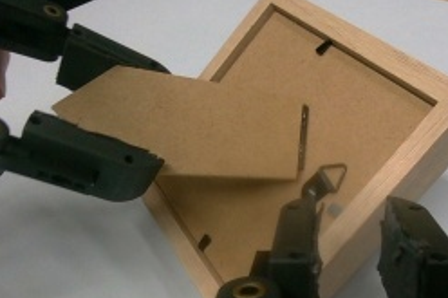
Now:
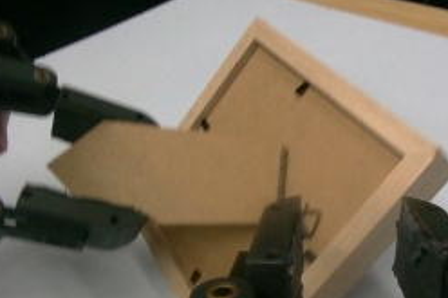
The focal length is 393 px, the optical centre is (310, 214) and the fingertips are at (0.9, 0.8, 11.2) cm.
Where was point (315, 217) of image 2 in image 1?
[340, 171]
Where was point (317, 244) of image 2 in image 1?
[342, 197]
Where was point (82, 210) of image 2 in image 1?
[94, 145]
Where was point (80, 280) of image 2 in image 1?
[79, 240]
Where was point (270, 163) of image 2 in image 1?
[290, 118]
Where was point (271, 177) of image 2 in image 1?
[292, 132]
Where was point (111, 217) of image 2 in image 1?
[125, 156]
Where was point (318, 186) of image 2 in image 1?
[343, 140]
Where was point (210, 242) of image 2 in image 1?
[222, 205]
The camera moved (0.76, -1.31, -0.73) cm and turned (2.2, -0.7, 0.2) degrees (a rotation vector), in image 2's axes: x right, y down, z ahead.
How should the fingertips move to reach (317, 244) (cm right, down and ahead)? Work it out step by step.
Same point in image 1: (342, 197)
Lens distortion: small
With the camera's turn undone = (342, 197) rotated by (-2.2, 0.7, -0.2) degrees = (347, 212)
Shift in y = 212 - 244 = -32 px
Pixels from centre = 212 - 214 = -2 px
Depth = (focal length * move down - pixels from centre * move ahead) / shift = (393 * (-1.31) - (-2) * (-0.73)) / (-32) = (-514.83 - 1.46) / (-32) = -516.29 / (-32) = 16.1 cm
Right of the camera = (x - centre x) * depth / focal length = (317 - 310) * 16.1 / 393 = 0.3 cm
Down from the camera = (y - centre y) * depth / focal length = (244 - 214) * 16.1 / 393 = 1.2 cm
Offset = (right, down, depth) - fingertips = (0.3, 1.2, 16.1) - (0.9, 0.8, 11.2) = (-0.6, 0.4, 4.9) cm
Between the fingers? no
